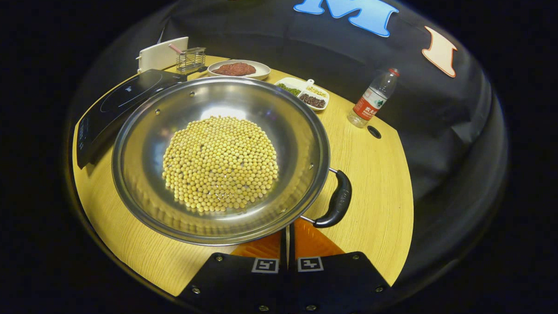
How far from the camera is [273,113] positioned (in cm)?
21.1

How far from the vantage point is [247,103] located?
21.6cm

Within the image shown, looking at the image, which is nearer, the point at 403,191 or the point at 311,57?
the point at 403,191

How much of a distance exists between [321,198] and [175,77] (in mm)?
436

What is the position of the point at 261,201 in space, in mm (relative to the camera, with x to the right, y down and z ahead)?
(-20, 55, 156)

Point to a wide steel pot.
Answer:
[139,172]

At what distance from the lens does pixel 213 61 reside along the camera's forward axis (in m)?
0.468

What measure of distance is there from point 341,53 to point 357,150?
39.1 cm

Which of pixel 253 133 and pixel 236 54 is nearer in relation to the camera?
pixel 253 133

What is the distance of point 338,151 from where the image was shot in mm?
288

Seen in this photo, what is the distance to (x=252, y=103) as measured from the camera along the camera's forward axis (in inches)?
8.52

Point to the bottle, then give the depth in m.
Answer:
(371, 100), 0.299 m

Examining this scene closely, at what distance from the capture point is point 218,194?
0.501ft

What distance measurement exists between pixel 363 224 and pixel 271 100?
0.268 meters

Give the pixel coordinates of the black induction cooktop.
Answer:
(121, 96)

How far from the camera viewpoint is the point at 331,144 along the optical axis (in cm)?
29.8

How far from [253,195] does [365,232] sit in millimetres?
193

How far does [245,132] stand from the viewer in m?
0.209

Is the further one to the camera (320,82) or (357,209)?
(320,82)

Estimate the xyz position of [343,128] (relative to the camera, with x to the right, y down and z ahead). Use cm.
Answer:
(16.2, -8.1, 34.6)
